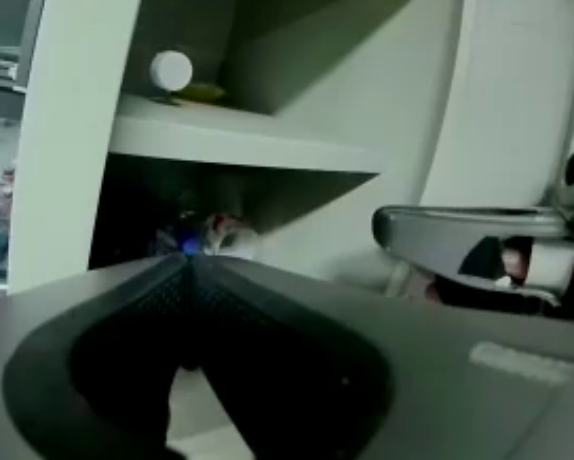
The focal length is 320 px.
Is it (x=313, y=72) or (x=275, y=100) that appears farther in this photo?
(x=275, y=100)

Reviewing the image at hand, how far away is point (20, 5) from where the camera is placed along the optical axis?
1.551 feet

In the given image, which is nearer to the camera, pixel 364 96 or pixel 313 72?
pixel 364 96

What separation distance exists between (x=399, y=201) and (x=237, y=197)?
25.1 cm

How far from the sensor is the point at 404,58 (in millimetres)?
270

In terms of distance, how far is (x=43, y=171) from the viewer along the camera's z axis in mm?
81

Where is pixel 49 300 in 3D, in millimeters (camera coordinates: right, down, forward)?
(-56, 22, 69)

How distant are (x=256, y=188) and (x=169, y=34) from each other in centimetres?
27.8

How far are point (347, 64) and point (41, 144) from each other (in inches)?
12.55

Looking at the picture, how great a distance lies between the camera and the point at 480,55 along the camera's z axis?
0.221 meters

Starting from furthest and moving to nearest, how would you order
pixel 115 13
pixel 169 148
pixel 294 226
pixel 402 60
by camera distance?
1. pixel 294 226
2. pixel 402 60
3. pixel 169 148
4. pixel 115 13

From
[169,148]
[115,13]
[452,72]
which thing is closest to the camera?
[115,13]

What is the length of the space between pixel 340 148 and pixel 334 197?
0.099 metres

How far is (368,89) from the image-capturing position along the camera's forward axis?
304 millimetres

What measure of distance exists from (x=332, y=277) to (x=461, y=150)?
0.177 m

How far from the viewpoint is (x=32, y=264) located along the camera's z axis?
9.5cm

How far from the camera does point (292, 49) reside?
37.1 centimetres

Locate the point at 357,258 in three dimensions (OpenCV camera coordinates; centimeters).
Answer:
(6.8, 2.9, 33.6)

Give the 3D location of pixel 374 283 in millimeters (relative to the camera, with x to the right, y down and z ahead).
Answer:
(81, 51, 322)

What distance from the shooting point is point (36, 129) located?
7.3 cm

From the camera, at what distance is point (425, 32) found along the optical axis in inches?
9.87

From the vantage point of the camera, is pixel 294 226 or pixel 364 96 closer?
pixel 364 96

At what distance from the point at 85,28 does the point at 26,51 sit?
69.1cm
